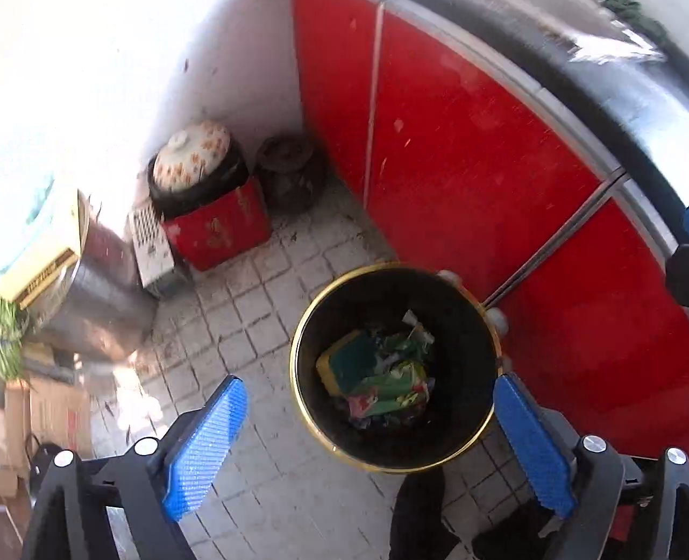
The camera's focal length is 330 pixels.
**What depth would a depth sensor at the camera report for the spot at column 145, row 483?
[a] 6 centimetres
[b] 19 centimetres
[c] 10 centimetres
[d] 34 centimetres**
a

**Going by depth from the camera, is the spot at column 483, row 335 the nearer one relative to the spot at column 106, row 132?
[a] Yes
[b] No**
a

**Which is the more distant of the spot at column 241, row 550 and the spot at column 330, row 332?
[a] the spot at column 330, row 332
[b] the spot at column 241, row 550**
b

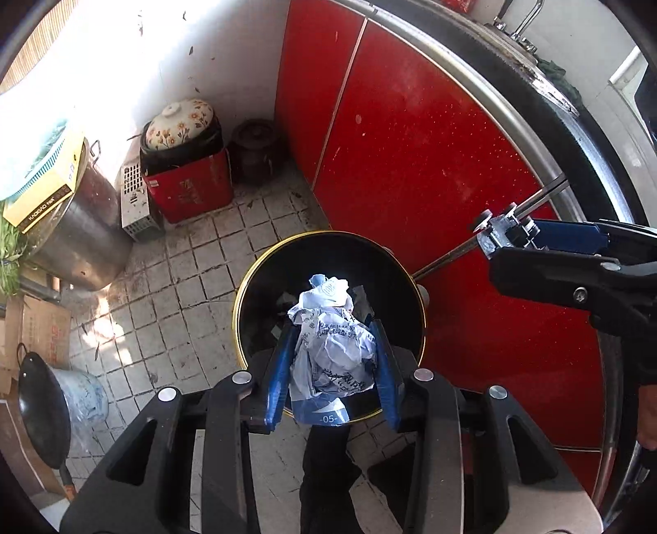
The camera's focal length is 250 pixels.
**What depth would a depth sensor at the camera report for the spot at column 447, row 201?
[a] 33 centimetres
[b] 72 centimetres**
a

**Going by depth from the camera, is the spot at column 148, row 354 the nearer one relative to the spot at column 300, row 62?
[a] No
[b] Yes**
a

**Which is the more distant of the spot at column 529, row 312 and the spot at column 155, row 164?
[a] the spot at column 155, row 164
[b] the spot at column 529, row 312**
a

